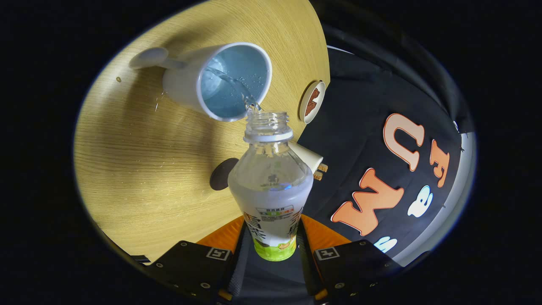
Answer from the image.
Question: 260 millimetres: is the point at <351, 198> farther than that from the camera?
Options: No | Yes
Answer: Yes

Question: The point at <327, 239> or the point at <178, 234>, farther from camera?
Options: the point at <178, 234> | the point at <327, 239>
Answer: the point at <178, 234>

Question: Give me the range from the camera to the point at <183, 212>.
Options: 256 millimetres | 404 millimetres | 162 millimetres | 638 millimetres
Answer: 256 millimetres

